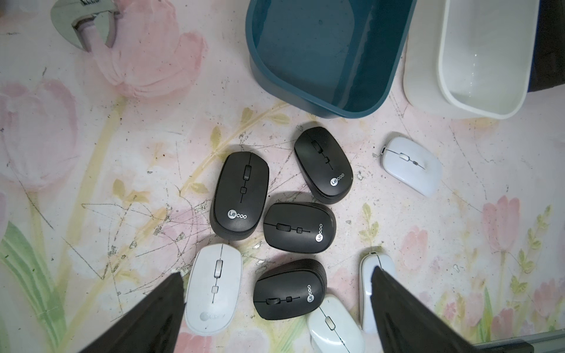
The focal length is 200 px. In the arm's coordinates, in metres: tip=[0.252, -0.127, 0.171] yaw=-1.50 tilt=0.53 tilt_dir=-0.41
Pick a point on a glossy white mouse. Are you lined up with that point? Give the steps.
Glossy white mouse: pixel (336, 334)
Going straight down, the gripper lands at: (247, 219)
Error right in the image ≈ 0.116 m
Error up in the image ≈ -0.151 m
Image right, in the arm's axes = (cos(yaw), sin(yaw)) = (cos(-1.50), sin(-1.50)) = (0.071, -0.997)
Image up, in the arm's axes = (-sin(yaw), cos(yaw)) = (0.997, 0.071)
Move = error right × image right + error up × image up = 0.116 × (0.071, -0.997) + (-0.151) × (0.997, 0.071) = (-0.142, -0.126) m
New position = tip + move = (0.252, -0.127) + (-0.142, -0.126) = (0.110, -0.253) m
Length of the move = √((-0.142)² + (-0.126)²) = 0.190 m
Lined up (within 0.02 m)? 0.190 ≥ 0.02, so no
